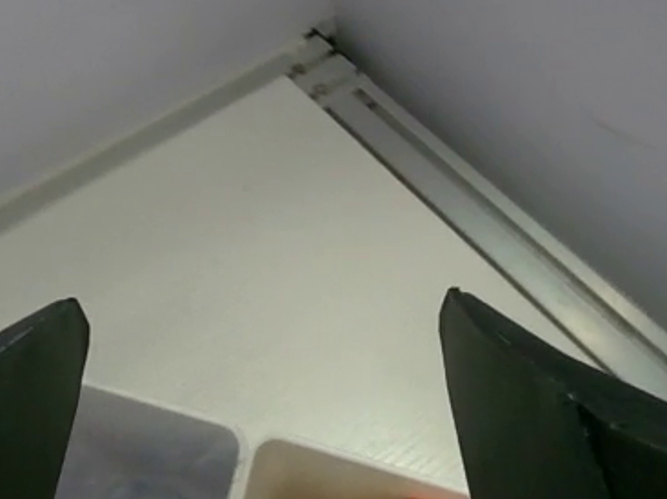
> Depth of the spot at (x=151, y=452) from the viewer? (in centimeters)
It's 25.7 cm away.
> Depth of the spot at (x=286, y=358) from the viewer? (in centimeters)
It's 39.8 cm away.
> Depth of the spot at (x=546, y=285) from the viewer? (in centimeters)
It's 42.7 cm away.
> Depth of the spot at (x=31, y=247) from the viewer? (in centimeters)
It's 45.2 cm away.
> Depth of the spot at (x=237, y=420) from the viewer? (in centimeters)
It's 38.0 cm away.
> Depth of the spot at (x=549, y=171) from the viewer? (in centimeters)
It's 44.0 cm away.
